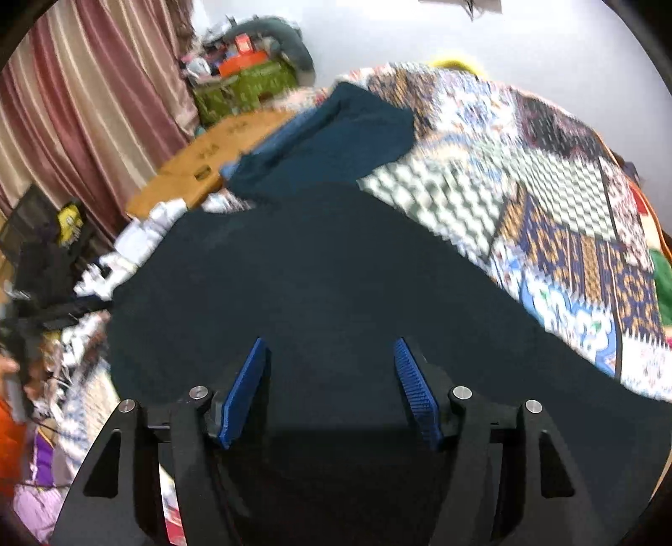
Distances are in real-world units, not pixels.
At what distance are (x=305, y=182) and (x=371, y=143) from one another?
142mm

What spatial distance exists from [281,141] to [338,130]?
0.331 feet

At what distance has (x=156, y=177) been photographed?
2.049 feet

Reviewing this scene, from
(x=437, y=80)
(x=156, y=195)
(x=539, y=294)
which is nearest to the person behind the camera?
(x=539, y=294)

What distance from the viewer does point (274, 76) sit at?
1157 millimetres

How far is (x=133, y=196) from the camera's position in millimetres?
1145

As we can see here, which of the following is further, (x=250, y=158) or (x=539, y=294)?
(x=250, y=158)

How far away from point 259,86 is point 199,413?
1.567 m

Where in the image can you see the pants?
[315,273]

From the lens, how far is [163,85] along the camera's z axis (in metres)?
1.047

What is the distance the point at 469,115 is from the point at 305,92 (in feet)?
2.268

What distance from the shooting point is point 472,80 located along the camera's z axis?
1.454 feet

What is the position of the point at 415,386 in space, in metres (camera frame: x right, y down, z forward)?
(0.030, 0.038, 0.082)

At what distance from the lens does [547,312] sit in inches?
6.50

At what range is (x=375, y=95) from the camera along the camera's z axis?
409 millimetres

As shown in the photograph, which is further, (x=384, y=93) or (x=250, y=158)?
(x=384, y=93)

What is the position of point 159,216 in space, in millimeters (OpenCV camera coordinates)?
(-340, -124, 432)

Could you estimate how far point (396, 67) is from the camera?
507 mm
